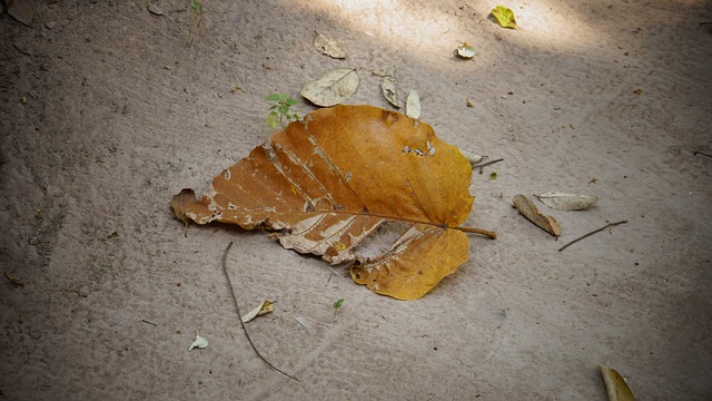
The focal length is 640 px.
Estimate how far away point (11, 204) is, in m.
0.357
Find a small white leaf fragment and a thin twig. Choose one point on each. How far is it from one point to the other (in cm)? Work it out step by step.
Small white leaf fragment: at (566, 201), depth ≈ 44.6 cm
Thin twig: at (240, 314), depth ≈ 36.1 cm
Offset in the image plane ≈ 22.1 cm
Depth offset = 44.6 - 36.1 = 8.5 cm
Total distance = √(offset in the image plane² + depth offset²) = √(22.1² + 8.5²) = 23.7 cm
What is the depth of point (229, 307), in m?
0.363
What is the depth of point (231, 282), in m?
0.372
